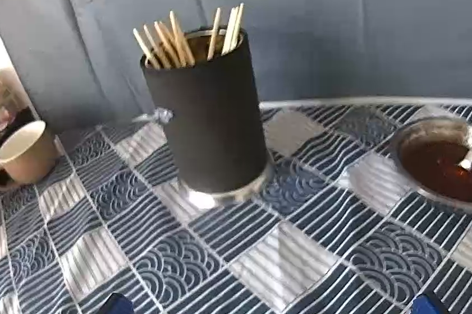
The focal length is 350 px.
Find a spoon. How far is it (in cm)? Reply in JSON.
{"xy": [466, 161], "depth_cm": 33.5}
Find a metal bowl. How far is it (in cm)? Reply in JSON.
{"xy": [432, 128], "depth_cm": 36.4}
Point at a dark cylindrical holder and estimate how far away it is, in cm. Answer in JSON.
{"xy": [214, 130], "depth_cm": 31.2}
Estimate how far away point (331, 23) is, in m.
0.382
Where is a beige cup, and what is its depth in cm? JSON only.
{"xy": [27, 153], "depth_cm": 41.5}
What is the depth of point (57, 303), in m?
0.302
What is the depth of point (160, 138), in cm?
47.7
